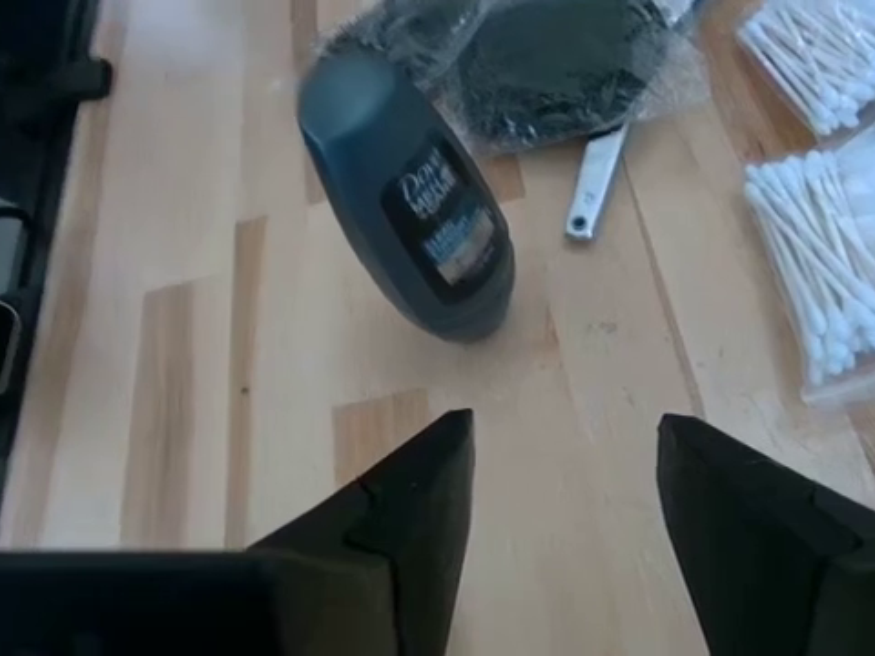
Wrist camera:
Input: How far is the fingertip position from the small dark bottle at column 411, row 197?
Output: 3.1 inches
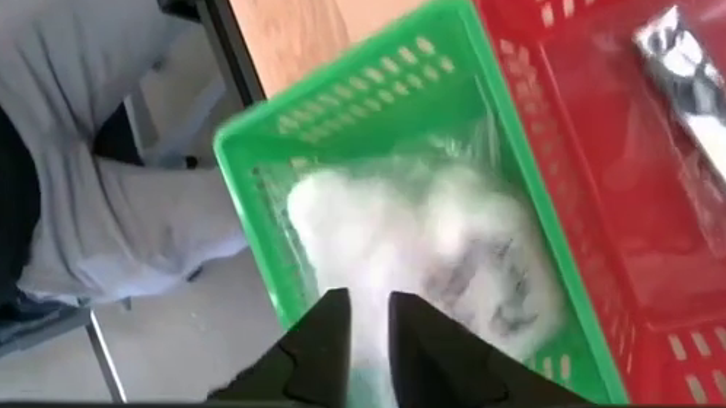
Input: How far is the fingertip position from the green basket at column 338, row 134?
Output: 4.8 inches
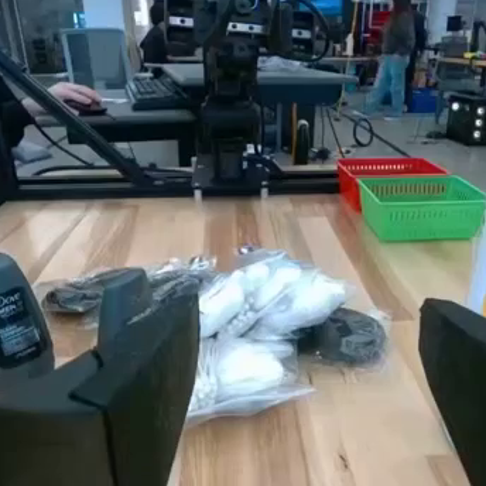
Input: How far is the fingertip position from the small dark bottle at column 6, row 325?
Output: 10.4 inches
